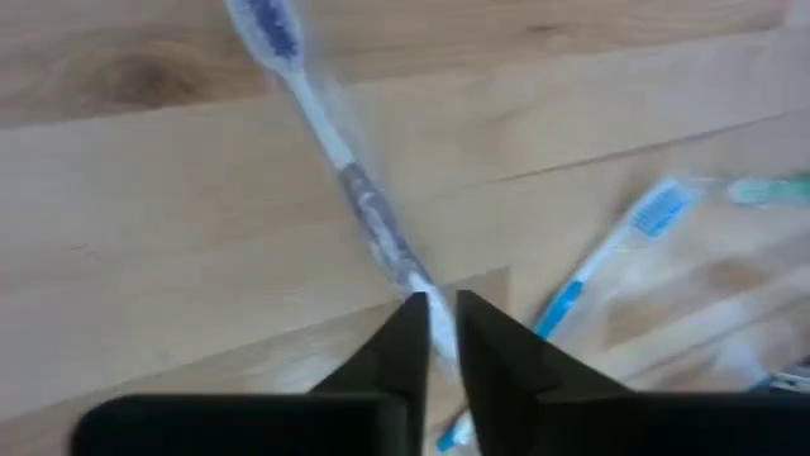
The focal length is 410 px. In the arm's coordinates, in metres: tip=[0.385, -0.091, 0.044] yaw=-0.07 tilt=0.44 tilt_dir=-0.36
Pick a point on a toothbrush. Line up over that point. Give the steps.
Toothbrush: pixel (266, 23)
Going straight down, the gripper lands at: (375, 224)
Error right in the picture ≈ -0.029 m
Error up in the picture ≈ 0.067 m
Picture right, in the arm's axes = (cos(yaw), sin(yaw)) = (cos(-0.07), sin(-0.07)) = (0.998, -0.070)
Picture up, in the arm's axes = (-sin(yaw), cos(yaw)) = (0.070, 0.998)
Move = error right × picture right + error up × picture up = -0.029 × (0.998, -0.070) + 0.067 × (0.070, 0.998) = (-0.024, 0.069) m
Goal = tip + move = (0.385, -0.091) + (-0.024, 0.069) = (0.361, -0.022) m
Length of the move = √((-0.024)² + 0.069²) = 0.073 m
Lined up before moving (within 0.02 m)? 0.073 ≥ 0.02, so no
